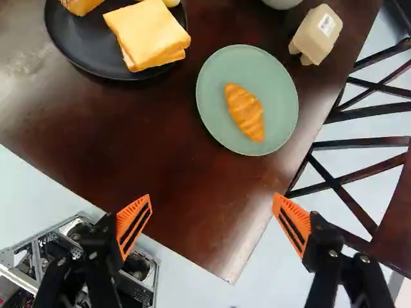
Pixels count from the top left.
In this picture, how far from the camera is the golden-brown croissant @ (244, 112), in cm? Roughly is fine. 31
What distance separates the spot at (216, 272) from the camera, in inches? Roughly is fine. 13
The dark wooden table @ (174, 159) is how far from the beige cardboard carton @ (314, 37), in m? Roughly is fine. 0.42
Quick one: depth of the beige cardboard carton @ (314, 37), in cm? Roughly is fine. 35
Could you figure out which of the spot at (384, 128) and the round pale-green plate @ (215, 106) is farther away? spot at (384, 128)
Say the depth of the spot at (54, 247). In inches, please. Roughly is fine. 22
